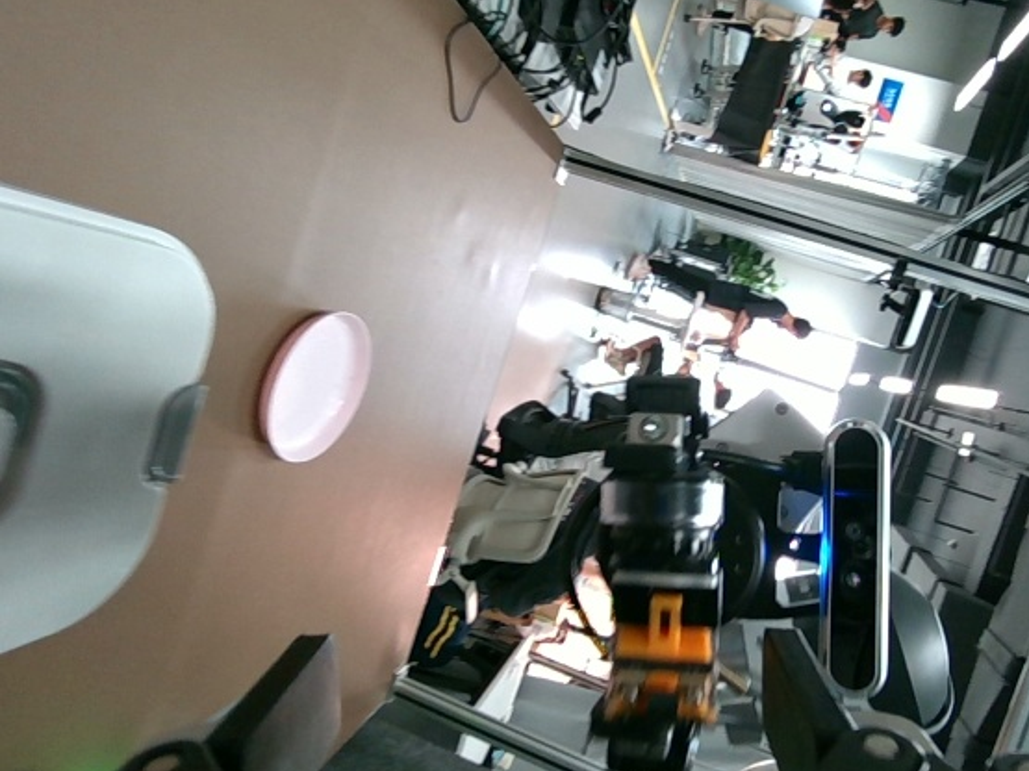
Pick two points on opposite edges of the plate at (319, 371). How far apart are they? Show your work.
Actual size ≈ 18.3 cm
Edges: (285, 458), (343, 312)
Apparent size = √((343 - 285)² + (458 - 312)²) = 157 px
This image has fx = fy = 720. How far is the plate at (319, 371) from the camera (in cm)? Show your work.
Depth = focal length × actual size / apparent size = 720 × 18.3 / 157 = 83.9 cm
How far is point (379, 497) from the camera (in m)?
1.149
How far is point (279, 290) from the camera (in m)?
0.742
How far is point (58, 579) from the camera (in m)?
0.396
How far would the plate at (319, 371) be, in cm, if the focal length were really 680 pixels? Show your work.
Depth = focal length × actual size / apparent size = 680 × 18.3 / 157 = 79.3 cm
